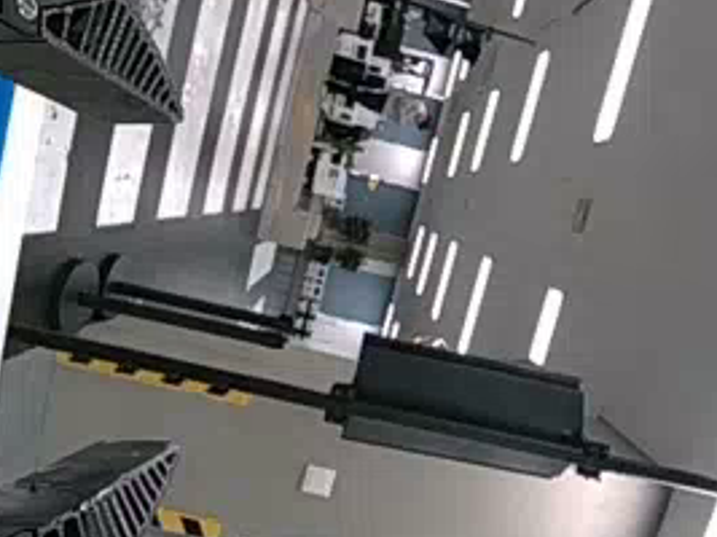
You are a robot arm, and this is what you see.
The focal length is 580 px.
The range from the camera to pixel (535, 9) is 698.5 centimetres.
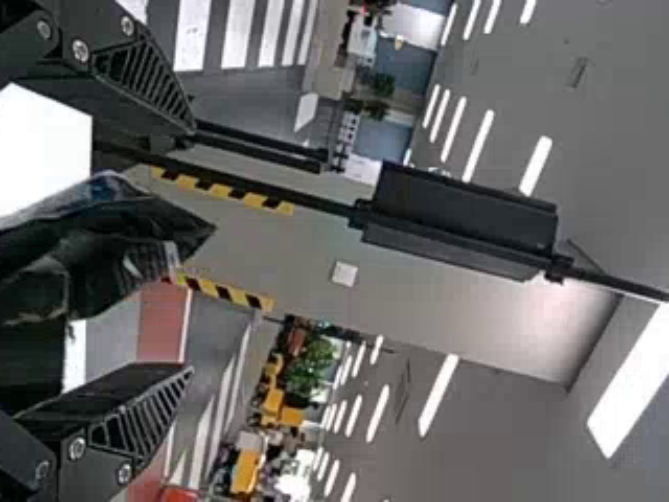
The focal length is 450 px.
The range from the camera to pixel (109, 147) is 164.0 centimetres.
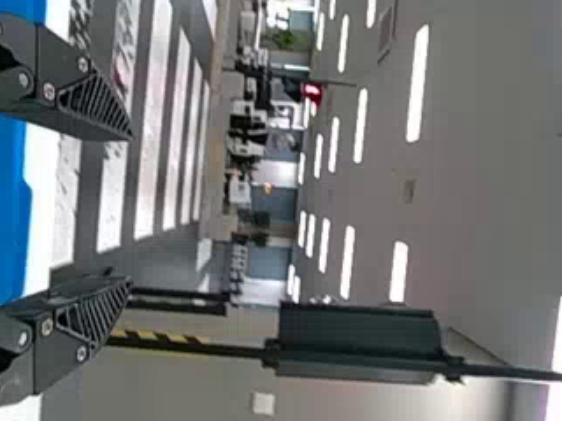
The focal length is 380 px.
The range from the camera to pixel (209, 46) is 615.8 centimetres.
